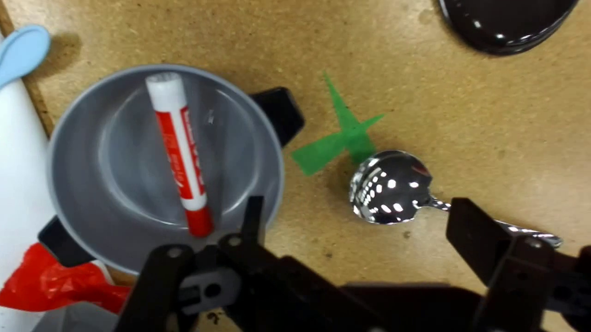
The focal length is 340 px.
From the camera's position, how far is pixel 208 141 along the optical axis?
23.7cm

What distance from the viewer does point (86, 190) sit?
0.21m

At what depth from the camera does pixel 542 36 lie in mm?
254

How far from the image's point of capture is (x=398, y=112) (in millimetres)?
264

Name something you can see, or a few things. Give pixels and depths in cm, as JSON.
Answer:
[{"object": "grey pot", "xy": [115, 152], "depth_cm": 22.6}]

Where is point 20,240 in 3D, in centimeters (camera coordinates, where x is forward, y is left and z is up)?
(22.9, 18.6, -5.0)

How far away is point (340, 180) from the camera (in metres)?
0.27

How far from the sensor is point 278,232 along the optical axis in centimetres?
27.4

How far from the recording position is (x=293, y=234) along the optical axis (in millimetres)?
277

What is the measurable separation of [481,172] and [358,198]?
12.3 centimetres

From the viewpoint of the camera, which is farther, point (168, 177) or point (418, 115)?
point (418, 115)

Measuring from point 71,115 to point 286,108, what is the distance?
111 millimetres

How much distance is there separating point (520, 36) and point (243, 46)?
0.664 ft

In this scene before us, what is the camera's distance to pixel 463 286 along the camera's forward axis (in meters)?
0.33

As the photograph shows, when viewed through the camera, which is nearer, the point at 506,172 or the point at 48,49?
the point at 48,49

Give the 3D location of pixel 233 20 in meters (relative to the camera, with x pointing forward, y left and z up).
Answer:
(0.223, 0.040, 0.097)

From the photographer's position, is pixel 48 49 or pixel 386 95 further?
pixel 386 95

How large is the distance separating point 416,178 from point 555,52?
0.15 m
